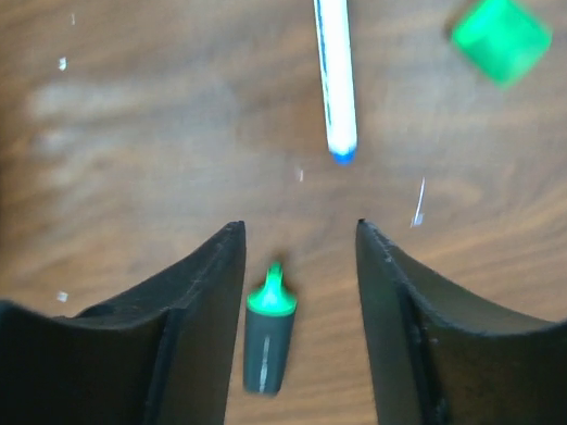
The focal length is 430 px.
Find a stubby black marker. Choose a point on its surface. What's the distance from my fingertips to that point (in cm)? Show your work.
Where the fingertips would meet: pixel (298, 230), depth ≈ 14.9 cm
Stubby black marker: pixel (271, 305), depth ≈ 22.7 cm
Ahead = object depth − fingertip depth = 22.7 − 14.9 = 7.8 cm
Right of the fingertips ≈ -1.6 cm
Down from the fingertips ≈ 4.9 cm
Straight-line distance = √(ahead² + right² + down²) = √(7.8² + (-1.6)² + 4.9²) = 9.3 cm
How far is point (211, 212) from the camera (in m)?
0.221
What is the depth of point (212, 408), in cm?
9.7
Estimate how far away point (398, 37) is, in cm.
18.0
